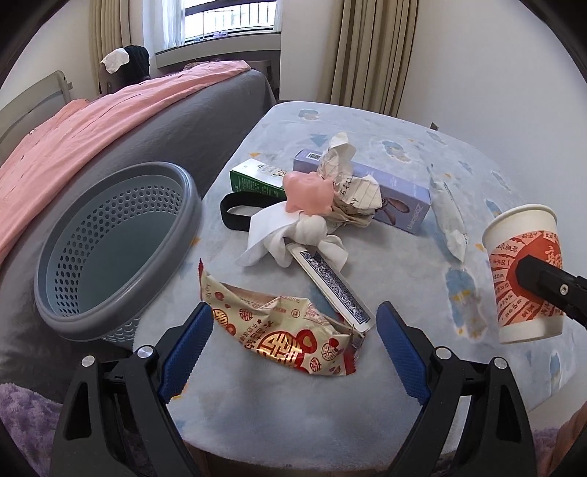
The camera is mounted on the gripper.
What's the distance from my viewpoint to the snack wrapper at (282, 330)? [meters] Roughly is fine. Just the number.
0.14
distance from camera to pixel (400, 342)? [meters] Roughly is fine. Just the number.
0.08
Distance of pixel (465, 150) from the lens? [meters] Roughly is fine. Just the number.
0.45
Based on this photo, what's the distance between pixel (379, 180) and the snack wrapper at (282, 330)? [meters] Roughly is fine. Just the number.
0.17
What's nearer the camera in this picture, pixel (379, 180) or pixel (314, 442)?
pixel (314, 442)
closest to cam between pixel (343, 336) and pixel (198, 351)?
pixel (198, 351)
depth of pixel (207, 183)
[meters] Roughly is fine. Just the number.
0.63
